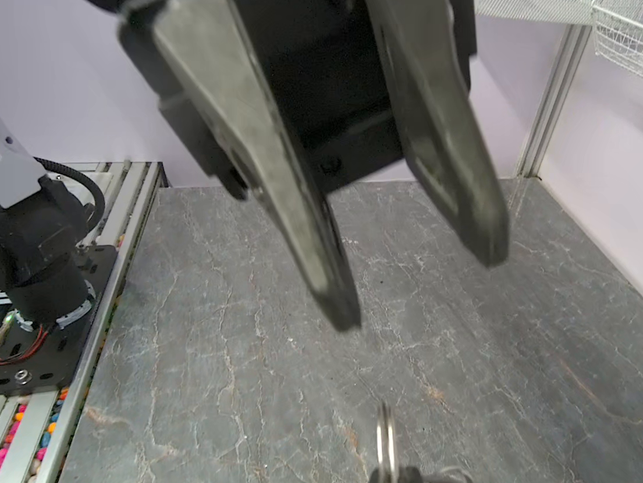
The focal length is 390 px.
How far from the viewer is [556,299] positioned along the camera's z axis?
500 millimetres

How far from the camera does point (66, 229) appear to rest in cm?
42.2

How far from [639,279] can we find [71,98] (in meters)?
0.921

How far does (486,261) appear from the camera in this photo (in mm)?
76

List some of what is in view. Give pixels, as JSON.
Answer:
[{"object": "metal ring", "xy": [384, 440]}]

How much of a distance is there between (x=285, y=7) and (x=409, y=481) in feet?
0.379

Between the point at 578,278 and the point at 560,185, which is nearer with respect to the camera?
the point at 578,278

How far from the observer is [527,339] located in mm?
449

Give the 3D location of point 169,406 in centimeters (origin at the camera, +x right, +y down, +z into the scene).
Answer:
(-14.3, 15.1, 40.6)

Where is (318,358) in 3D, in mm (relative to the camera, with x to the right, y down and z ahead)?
(-1, 123, 441)

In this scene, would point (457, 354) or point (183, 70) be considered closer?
point (183, 70)

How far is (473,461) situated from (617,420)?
17.5 centimetres

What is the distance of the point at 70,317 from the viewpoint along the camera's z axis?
472mm

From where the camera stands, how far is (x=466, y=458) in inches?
13.71

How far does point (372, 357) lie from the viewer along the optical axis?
440mm

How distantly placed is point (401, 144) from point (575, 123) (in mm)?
719

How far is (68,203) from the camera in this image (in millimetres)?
426

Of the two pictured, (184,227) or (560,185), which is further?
(560,185)
